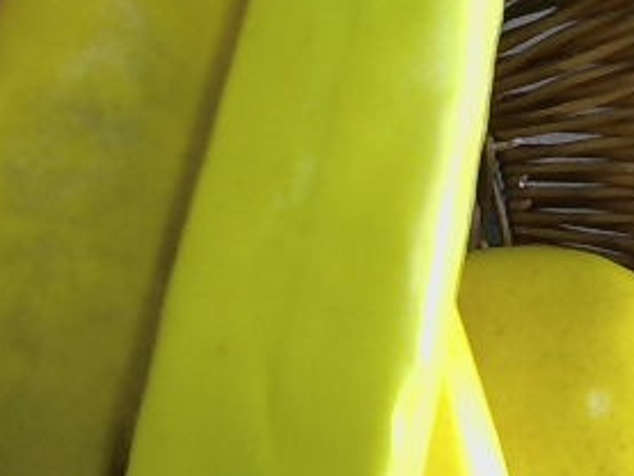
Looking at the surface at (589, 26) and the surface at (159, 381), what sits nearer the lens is the surface at (159, 381).
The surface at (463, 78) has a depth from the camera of 122 millimetres.
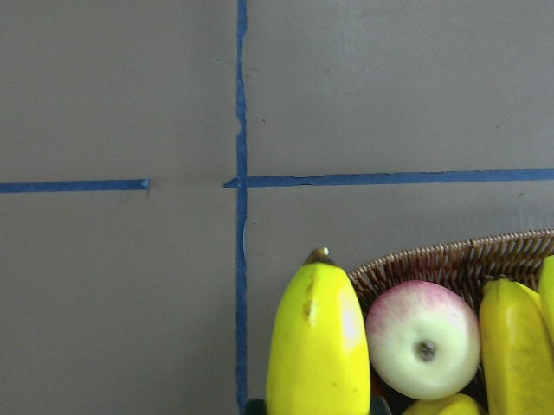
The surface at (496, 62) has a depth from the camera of 356 millimetres.
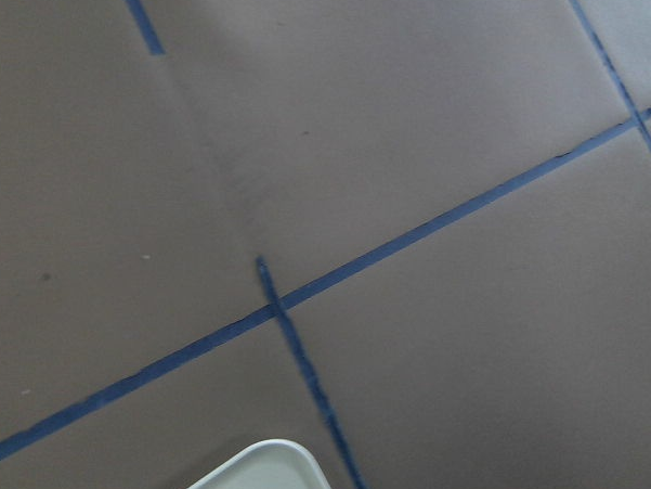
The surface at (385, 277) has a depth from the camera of 391 millimetres.
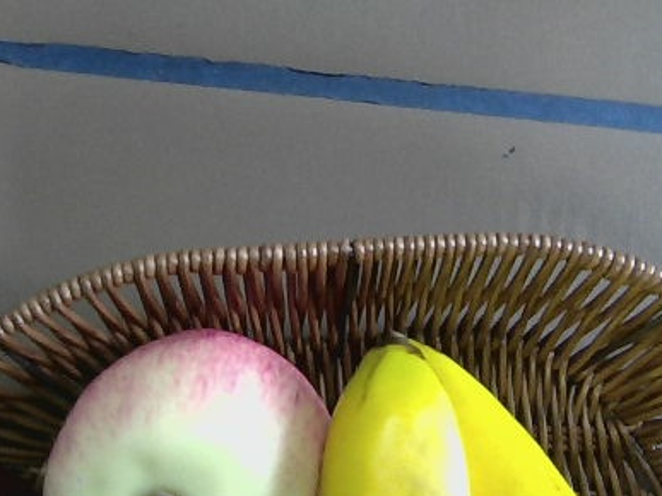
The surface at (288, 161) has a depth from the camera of 279 millimetres.
